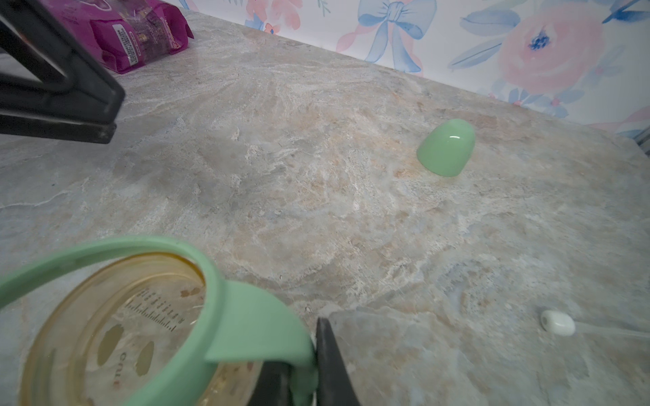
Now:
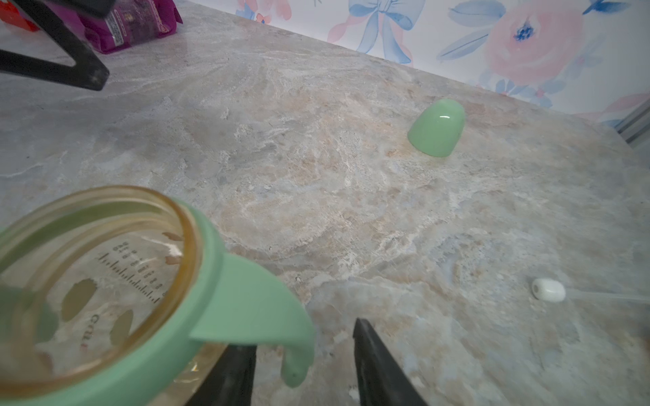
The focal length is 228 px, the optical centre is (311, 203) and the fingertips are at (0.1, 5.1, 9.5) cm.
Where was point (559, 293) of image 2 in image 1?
[569, 327]
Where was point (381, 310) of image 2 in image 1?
[388, 342]
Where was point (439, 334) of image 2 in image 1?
[445, 367]
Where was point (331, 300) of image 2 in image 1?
[339, 331]
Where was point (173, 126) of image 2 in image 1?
[186, 149]
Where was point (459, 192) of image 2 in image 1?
[468, 215]
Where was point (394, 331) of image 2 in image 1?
[401, 363]
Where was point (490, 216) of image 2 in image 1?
[499, 241]
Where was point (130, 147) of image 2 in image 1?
[146, 172]
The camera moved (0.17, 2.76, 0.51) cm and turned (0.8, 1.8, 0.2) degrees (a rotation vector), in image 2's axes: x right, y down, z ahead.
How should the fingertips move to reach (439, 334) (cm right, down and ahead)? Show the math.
In image 1: (445, 367)
Lens distortion: small
With the camera's turn undone = (445, 367) rotated by (-0.8, -1.8, -0.2) degrees = (437, 368)
Parallax in y = 368 - 334 = 34 px
Pixels from centre = 368 - 203 = 165 px
Depth = (focal length · move down - pixels from centre · move ahead) / parallax = (228 · 2.76 - 165 · 0.51) / 34 = (629.28 - 84.15) / 34 = 545.13 / 34 = 16.0 cm
Right of the camera ≈ 9.1 cm
Down from the camera ≈ 8.6 cm
From the fingertips = (right, down, depth) - fingertips = (9.1, 8.6, 16.0) - (0.1, 5.1, 9.5) = (9.0, 3.5, 6.5) cm
Between the fingers? no
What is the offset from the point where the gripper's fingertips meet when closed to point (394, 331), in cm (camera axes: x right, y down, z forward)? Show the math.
In image 1: (401, 363)
Lens distortion: small
With the camera's turn undone = (401, 363) rotated by (-0.8, -1.8, -0.2) degrees = (394, 366)
Parallax in y = 366 - 331 = 35 px
Pixels from centre = 366 - 203 = 163 px
Depth = (focal length · move down - pixels from centre · move ahead) / parallax = (228 · 2.76 - 163 · 0.51) / 35 = (629.28 - 83.13) / 35 = 546.15 / 35 = 15.6 cm
Right of the camera ≈ 5.7 cm
Down from the camera ≈ 8.2 cm
From the fingertips = (right, down, depth) - fingertips = (5.7, 8.2, 15.6) - (0.1, 5.1, 9.5) = (5.6, 3.1, 6.1) cm
Between the fingers? no
